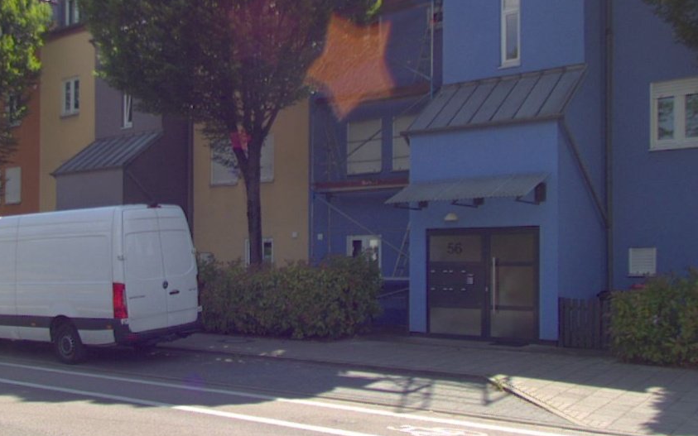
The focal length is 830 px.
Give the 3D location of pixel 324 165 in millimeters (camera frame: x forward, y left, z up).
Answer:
(20770, 647, 1270)

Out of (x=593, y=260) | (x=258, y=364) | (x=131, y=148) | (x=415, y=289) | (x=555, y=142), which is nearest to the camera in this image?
(x=258, y=364)

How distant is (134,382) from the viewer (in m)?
12.0

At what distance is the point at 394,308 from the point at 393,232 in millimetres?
1698

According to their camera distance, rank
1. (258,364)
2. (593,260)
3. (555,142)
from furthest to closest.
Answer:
(593,260) > (555,142) > (258,364)

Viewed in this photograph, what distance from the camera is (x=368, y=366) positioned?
12860 mm

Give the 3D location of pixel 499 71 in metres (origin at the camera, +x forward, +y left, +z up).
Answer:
(17.36, -2.92, 2.83)

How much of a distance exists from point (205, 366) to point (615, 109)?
947 centimetres

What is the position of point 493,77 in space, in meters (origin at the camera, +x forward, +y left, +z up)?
(17.41, -2.81, 2.73)

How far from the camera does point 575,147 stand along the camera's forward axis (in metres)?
15.6

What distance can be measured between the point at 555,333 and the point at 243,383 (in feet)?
19.6

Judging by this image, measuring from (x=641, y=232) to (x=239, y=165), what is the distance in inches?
327

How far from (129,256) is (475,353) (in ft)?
19.9

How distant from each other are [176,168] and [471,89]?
912 centimetres

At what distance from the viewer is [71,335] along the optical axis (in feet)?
44.4

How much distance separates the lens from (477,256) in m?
18.5

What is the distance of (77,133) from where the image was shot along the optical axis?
26071 mm

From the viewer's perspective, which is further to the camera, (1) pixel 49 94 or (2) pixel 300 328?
(1) pixel 49 94

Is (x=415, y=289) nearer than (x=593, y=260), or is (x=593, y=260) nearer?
(x=593, y=260)

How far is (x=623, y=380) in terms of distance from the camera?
38.3 ft

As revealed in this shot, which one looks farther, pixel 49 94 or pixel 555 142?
pixel 49 94

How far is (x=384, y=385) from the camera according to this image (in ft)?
38.2

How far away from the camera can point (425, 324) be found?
53.7 feet
